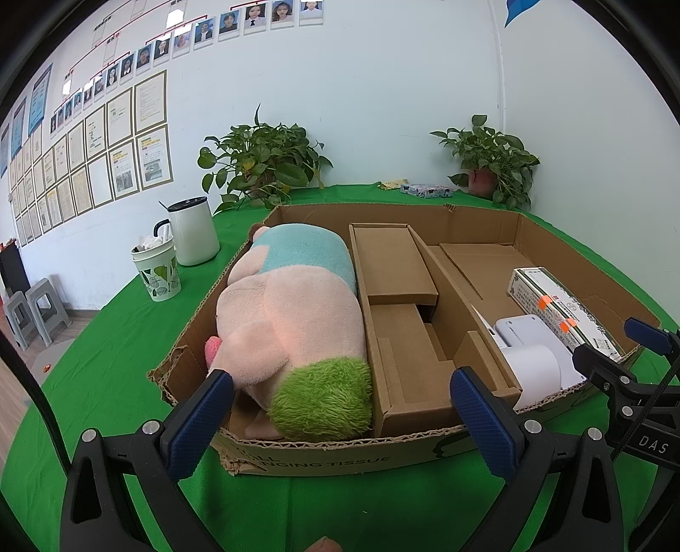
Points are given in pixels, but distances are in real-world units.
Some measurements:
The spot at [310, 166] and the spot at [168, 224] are 80.3 centimetres apart.
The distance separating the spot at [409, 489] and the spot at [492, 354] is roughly 10.2 centimetres.
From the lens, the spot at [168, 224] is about 38.4 centimetres away.
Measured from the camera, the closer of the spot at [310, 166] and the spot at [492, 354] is the spot at [492, 354].
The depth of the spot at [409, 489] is 13.1 centimetres.
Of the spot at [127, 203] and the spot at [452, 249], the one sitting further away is the spot at [127, 203].
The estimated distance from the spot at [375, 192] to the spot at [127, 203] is 153.1 centimetres.
